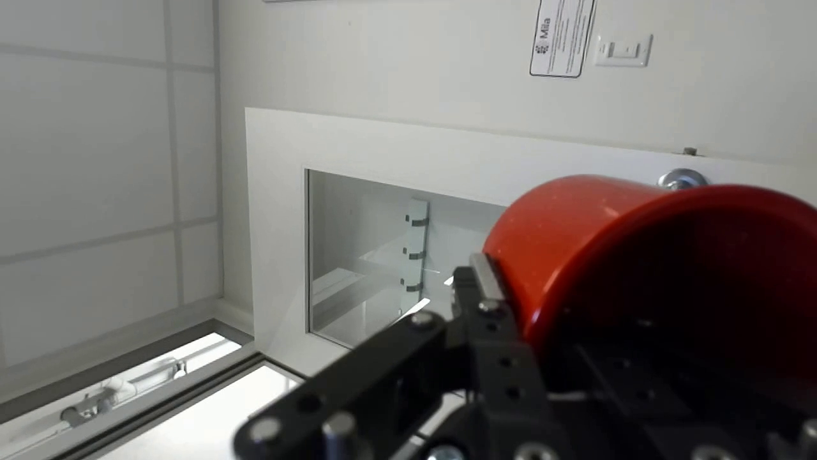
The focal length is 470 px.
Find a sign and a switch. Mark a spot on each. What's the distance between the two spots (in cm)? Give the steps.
Sign: pixel (561, 39), depth ≈ 130.4 cm
Switch: pixel (623, 51), depth ≈ 122.5 cm
Gap in the image plane ≈ 15.2 cm
Depth gap = 130.4 - 122.5 = 7.9 cm
Distance = √(gap in the image plane² + depth gap²) = √(15.2² + 7.9²) = 17.1 cm
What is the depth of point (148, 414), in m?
1.760
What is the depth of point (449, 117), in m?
1.529
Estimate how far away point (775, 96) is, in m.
1.075
